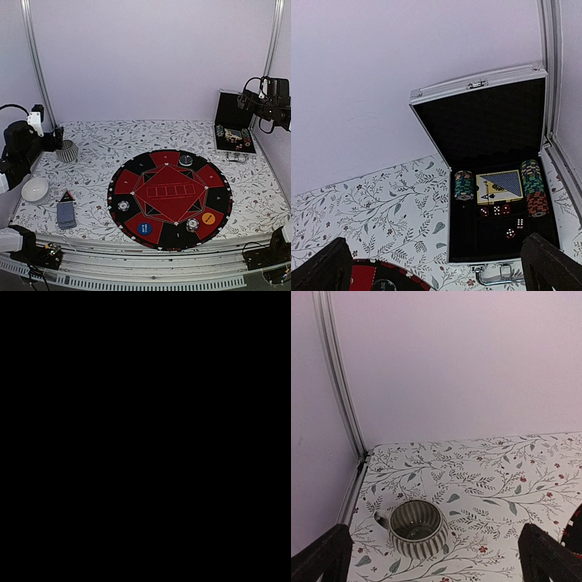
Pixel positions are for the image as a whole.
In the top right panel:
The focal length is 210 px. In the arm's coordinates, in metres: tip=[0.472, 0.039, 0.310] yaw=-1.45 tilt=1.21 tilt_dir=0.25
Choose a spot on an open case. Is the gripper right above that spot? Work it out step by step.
Open case: at (493, 121)
Where the gripper would land: (490, 282)
Gap right in the image ≈ 0.057 m
Gap up in the image ≈ 0.231 m
Image right, in the arm's axes = (cos(yaw), sin(yaw)) = (cos(-1.45), sin(-1.45)) = (0.121, -0.993)
Image up, in the arm's axes = (-sin(yaw), cos(yaw)) = (0.993, 0.121)
Move = gap right * image right + gap up * image up = 0.057 * (0.121, -0.993) + 0.231 * (0.993, 0.121) = (0.236, -0.029) m
Goal = tip + move = (0.472, 0.039) + (0.236, -0.029) = (0.708, 0.010) m
Length of the move = sqrt(0.236^2 + (-0.029)^2) = 0.238 m
Lined up (within 0.02 m)? 0.238 >= 0.02, so no
